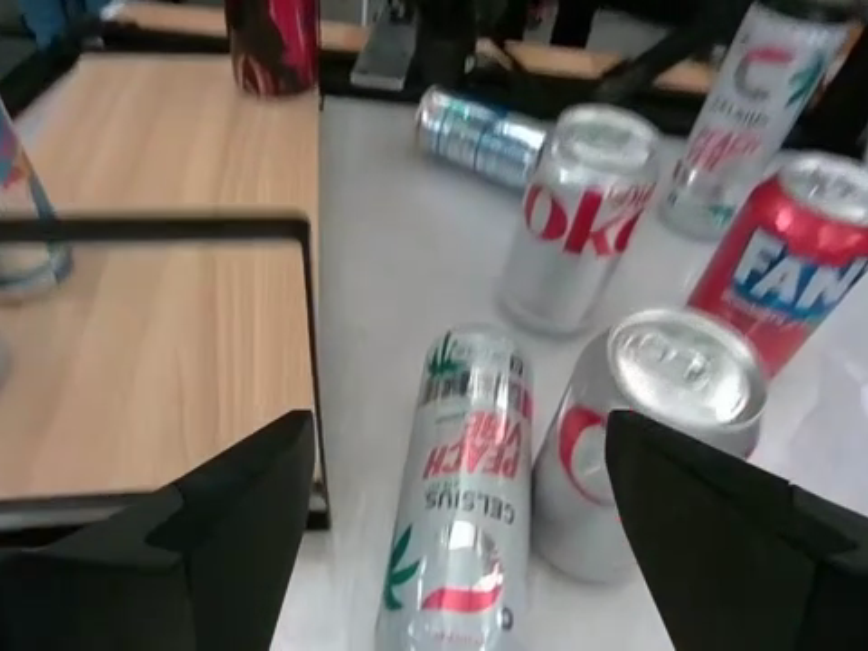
Query: Would a person facing the camera see the silver can located at <460, 548> to the right of the red can located at <809, 235>?
Result: yes
Query: From the camera's view, which side of the silver can located at <460, 548> should you push, left or right, to slide it toward the Diet Coke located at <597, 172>?
Result: left
Query: Using the usual image convention with the origin at the top-left corner, which has a smaller row index: the silver can located at <460, 548> or the Diet Coke?
Result: the Diet Coke
Query: Turn this picture upside down. Is the red can located at <809, 235> then on the right or left of the Diet Coke?
Result: left
Query: Reading the picture as a north-up map, is the Diet Coke further south than the silver can located at <460, 548>?
Result: no
